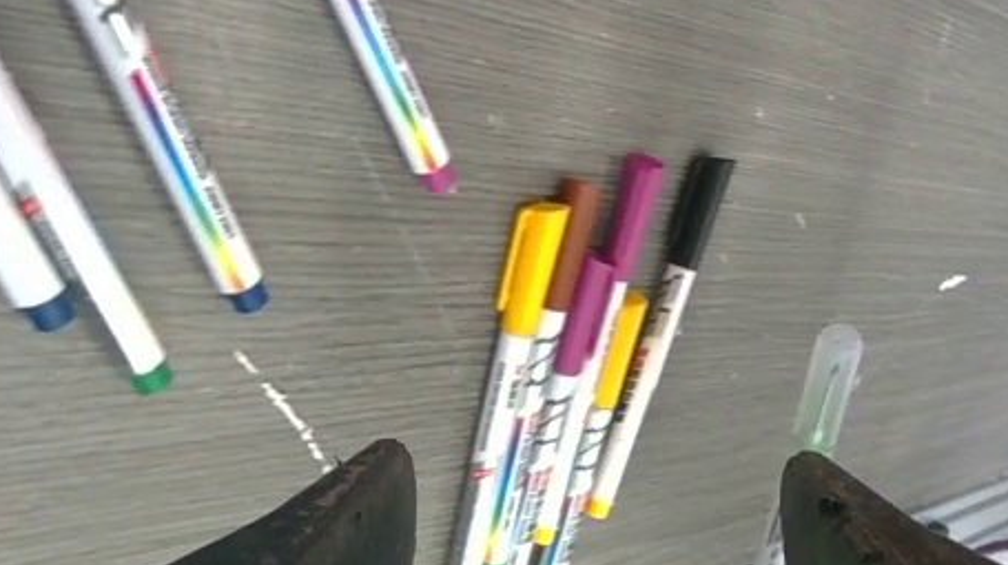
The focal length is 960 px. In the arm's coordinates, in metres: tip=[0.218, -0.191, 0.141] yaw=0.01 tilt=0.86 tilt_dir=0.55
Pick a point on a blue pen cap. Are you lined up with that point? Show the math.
Blue pen cap: pixel (52, 313)
Going straight down, the gripper lands at: (245, 256)
Error right in the picture ≈ -0.042 m
Error up in the picture ≈ -0.002 m
Picture right, in the arm's axes = (cos(yaw), sin(yaw)) = (cos(0.01), sin(0.01)) = (1.000, 0.010)
Picture up, in the arm's axes = (-sin(yaw), cos(yaw)) = (-0.010, 1.000)
Move = error right × picture right + error up × picture up = -0.042 × (1.000, 0.010) + (-0.002) × (-0.010, 1.000) = (-0.042, -0.002) m
Target = tip + move = (0.218, -0.191) + (-0.042, -0.002) = (0.176, -0.193) m
Distance to move = √((-0.042)² + (-0.002)²) = 0.042 m
Lined up (within 0.02 m)? 0.042 ≥ 0.02, so no
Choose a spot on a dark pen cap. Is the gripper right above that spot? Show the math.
Dark pen cap: pixel (710, 169)
Going straight down, the gripper lands at: (245, 256)
Error right in the picture ≈ 0.168 m
Error up in the picture ≈ -0.015 m (measured in the arm's xy plane; from this camera angle, the point appears above the landing spot)
Picture right, in the arm's axes = (cos(yaw), sin(yaw)) = (cos(0.01), sin(0.01)) = (1.000, 0.010)
Picture up, in the arm's axes = (-sin(yaw), cos(yaw)) = (-0.010, 1.000)
Move = error right × picture right + error up × picture up = 0.168 × (1.000, 0.010) + (-0.015) × (-0.010, 1.000) = (0.168, -0.013) m
Target = tip + move = (0.218, -0.191) + (0.168, -0.013) = (0.386, -0.204) m
Distance to move = √(0.168² + (-0.013)²) = 0.169 m
Lined up (within 0.02 m)? 0.169 ≥ 0.02, so no
